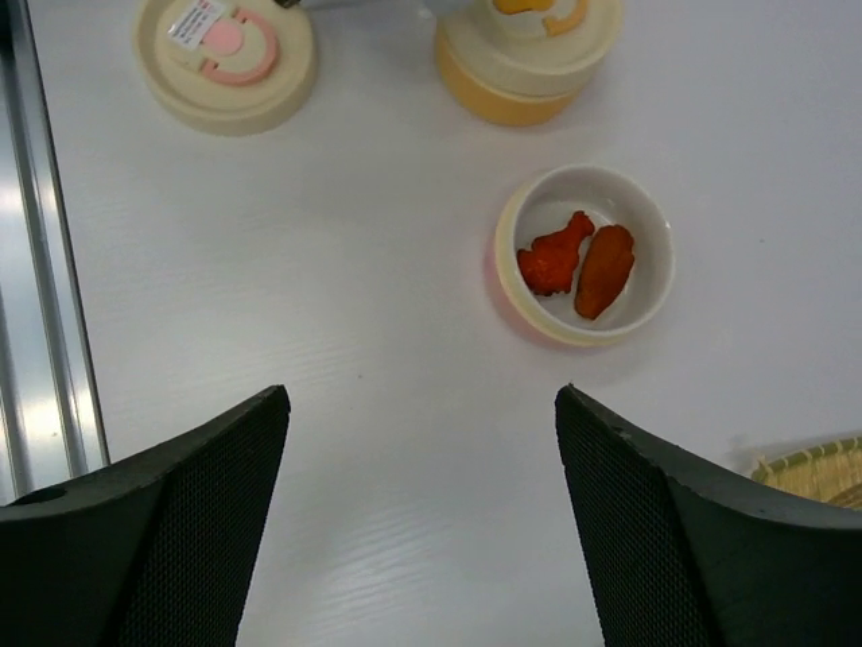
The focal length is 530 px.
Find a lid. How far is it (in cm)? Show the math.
Pixel: (229, 66)
Opposite edges: (142, 67), (315, 67)
Apparent size = 315 − 142 = 173 px
Actual size ≈ 10.9 cm
Distance = focal length × actual size ÷ apparent size = 530 × 10.9 ÷ 173 = 33.4 cm
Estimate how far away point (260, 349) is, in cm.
33.5
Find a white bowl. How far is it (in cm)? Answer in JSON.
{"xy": [543, 205], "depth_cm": 35.4}
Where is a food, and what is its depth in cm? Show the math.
Pixel: (609, 262)
Opposite edges: (584, 264), (626, 280)
Apparent size = √((626 − 584)² + (280 − 264)²) = 45 px
Actual size ≈ 3.0 cm
Distance = focal length × actual size ÷ apparent size = 530 × 3.0 ÷ 45 = 35.3 cm
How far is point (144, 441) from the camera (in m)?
0.317
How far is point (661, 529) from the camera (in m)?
0.087
